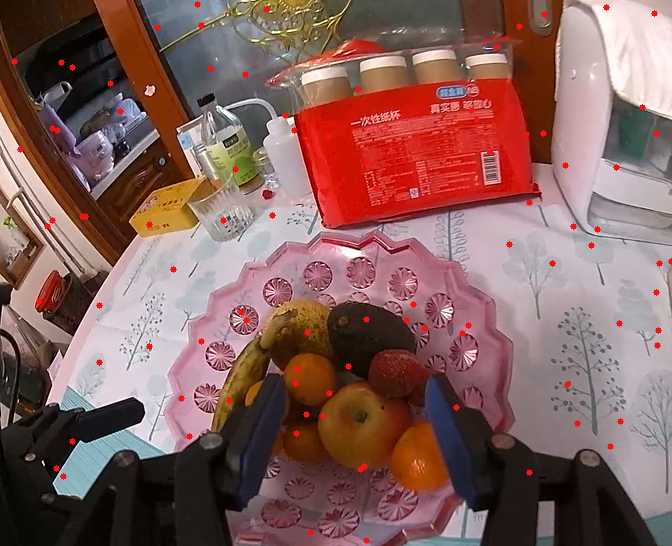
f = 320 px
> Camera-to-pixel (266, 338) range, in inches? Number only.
9.1
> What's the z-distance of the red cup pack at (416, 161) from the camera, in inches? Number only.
13.0
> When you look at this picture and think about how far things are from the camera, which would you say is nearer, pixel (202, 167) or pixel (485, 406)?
pixel (485, 406)
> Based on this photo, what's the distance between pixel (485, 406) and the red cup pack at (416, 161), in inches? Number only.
10.4
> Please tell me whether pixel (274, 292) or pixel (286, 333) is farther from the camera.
pixel (274, 292)
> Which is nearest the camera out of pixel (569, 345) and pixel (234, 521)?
pixel (234, 521)
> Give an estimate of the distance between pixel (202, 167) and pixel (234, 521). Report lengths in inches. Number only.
22.4
